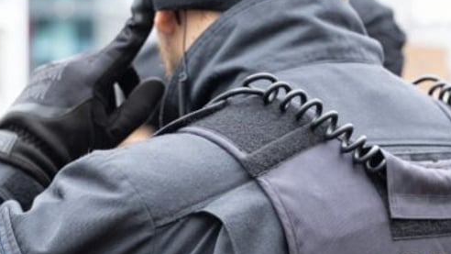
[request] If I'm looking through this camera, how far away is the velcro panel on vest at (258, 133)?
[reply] approx. 1.55 metres
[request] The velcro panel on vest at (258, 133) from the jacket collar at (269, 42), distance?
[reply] approx. 0.14 metres
